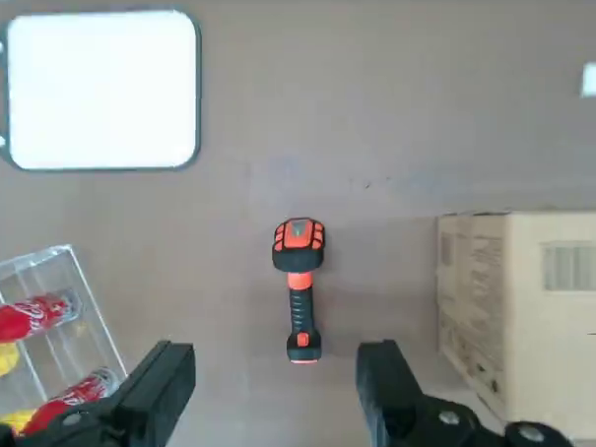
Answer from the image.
line length pixel (126, 49) to the orange-and-black pistol-grip barcode scanner seen at (297, 289) (cm) = 45.6
camera distance difference the orange-and-black pistol-grip barcode scanner seen at (297, 289) vs pixel (563, 279) (cm) = 18.5
pixel (309, 263) observed depth (cm) = 48.7
